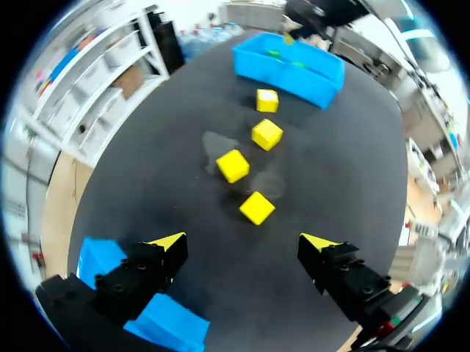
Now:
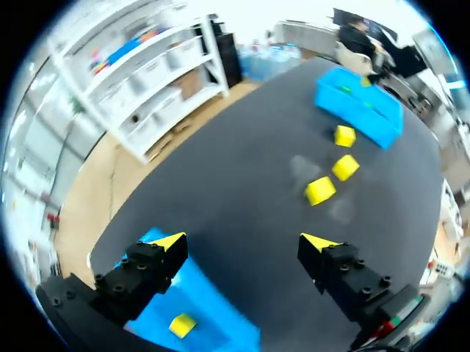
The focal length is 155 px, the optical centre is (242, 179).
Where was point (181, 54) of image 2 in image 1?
[118, 52]
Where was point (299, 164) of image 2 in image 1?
[212, 140]
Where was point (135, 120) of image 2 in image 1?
[82, 130]
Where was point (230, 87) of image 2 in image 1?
[170, 76]
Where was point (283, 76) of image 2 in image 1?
[207, 54]
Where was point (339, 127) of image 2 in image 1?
[259, 92]
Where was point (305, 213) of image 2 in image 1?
[222, 192]
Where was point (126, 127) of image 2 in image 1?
[76, 139]
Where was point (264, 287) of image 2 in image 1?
[196, 278]
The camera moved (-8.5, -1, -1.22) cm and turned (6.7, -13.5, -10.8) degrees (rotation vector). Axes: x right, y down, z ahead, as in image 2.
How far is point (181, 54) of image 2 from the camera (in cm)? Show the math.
In image 1: (118, 52)
Lens distortion: too large to triangulate
Depth by eye ≈ 90.0 cm
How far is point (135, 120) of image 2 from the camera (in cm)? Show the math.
In image 1: (82, 130)
Lens distortion: too large to triangulate
Depth by eye ≈ 98.8 cm
